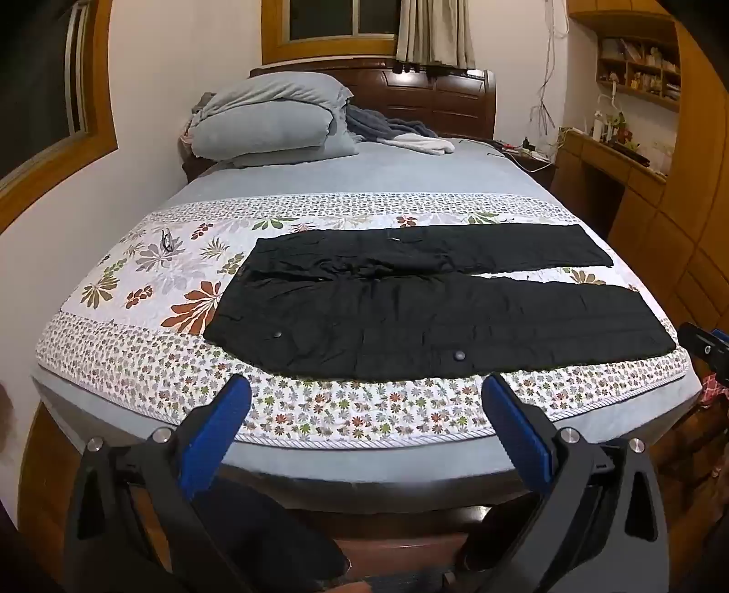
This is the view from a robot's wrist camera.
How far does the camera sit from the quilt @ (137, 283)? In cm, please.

52 centimetres

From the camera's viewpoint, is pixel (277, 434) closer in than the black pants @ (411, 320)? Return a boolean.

true

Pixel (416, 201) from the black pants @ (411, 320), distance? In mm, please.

549 millimetres

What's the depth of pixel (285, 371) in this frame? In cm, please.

38 centimetres

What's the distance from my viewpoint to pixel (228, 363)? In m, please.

0.38 metres

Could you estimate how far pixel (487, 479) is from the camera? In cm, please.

28 centimetres

